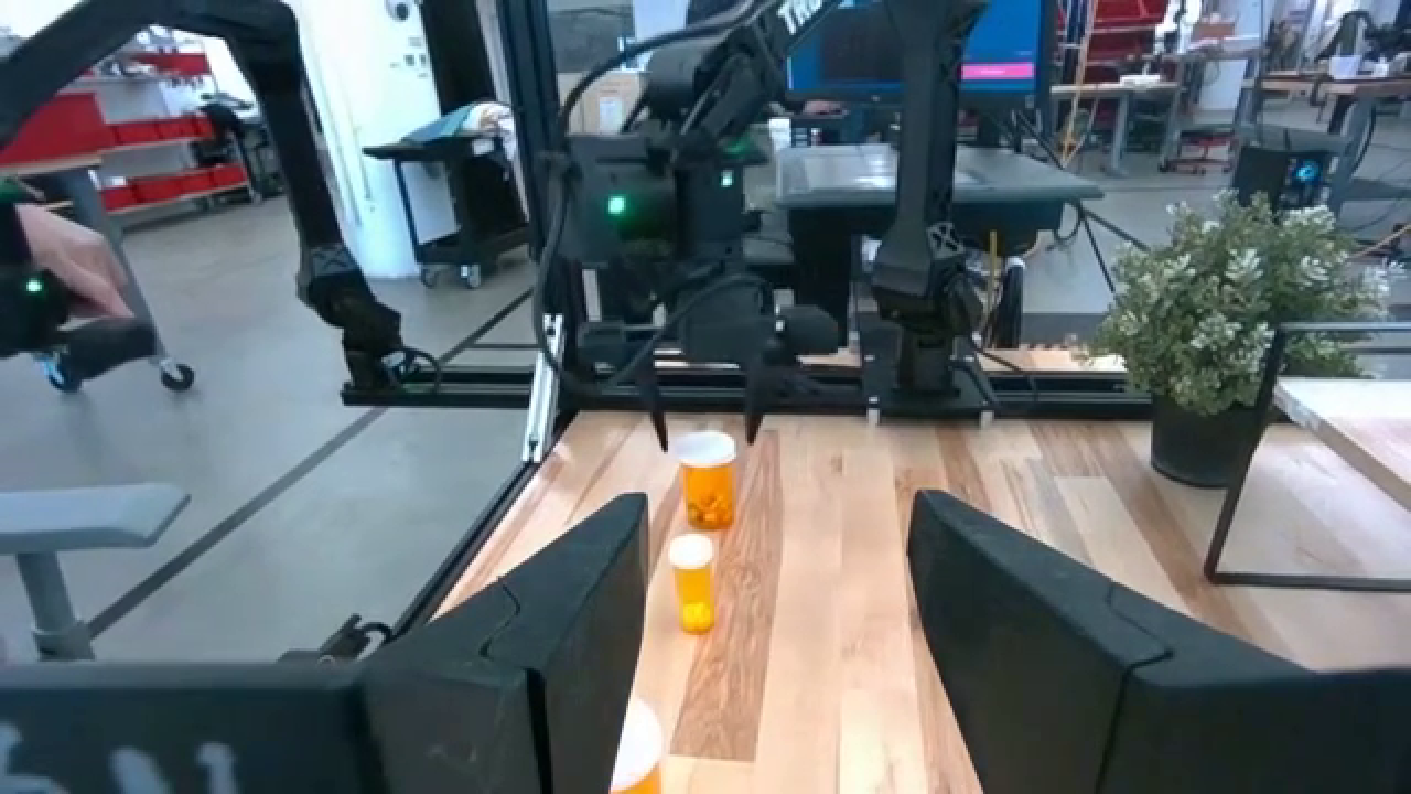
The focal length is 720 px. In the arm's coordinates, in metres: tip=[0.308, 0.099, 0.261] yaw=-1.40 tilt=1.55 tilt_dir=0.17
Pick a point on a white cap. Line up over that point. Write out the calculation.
White cap: at (702, 448)
Spot straight below the gripper: below the picture
Error right in the picture: about -0.033 m
Error up in the picture: about 0.402 m
Picture right, in the arm's axes = (cos(yaw), sin(yaw)) = (cos(-1.40), sin(-1.40)) = (0.170, -0.985)
Picture up, in the arm's axes = (-sin(yaw), cos(yaw)) = (0.985, 0.170)
Move = error right * picture right + error up * picture up = -0.033 * (0.170, -0.985) + 0.402 * (0.985, 0.170) = (0.390, 0.101) m
Goal = tip + move = (0.308, 0.099) + (0.390, 0.101) = (0.698, 0.200) m
Distance to move = sqrt(0.390^2 + 0.101^2) = 0.403 m
Lined up before moving (within 0.02 m)? 0.403 >= 0.02, so no
